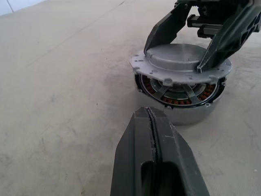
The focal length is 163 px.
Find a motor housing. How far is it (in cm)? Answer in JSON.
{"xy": [183, 102], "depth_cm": 12.8}
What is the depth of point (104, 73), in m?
0.203
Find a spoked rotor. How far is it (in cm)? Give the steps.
Position in the image: (179, 90)
Opposite edges: (142, 89), (212, 96)
Size in pixels = √((212 − 142)² + (96 − 89)²) = 70 px
Physical size ≈ 5.8 cm
Distance from the camera = focal length × physical size / size in pixels = 163 × 5.8 / 70 = 13.5 cm
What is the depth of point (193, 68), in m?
0.124
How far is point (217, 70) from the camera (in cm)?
12.5
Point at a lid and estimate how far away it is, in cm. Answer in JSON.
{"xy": [181, 61], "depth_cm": 12.4}
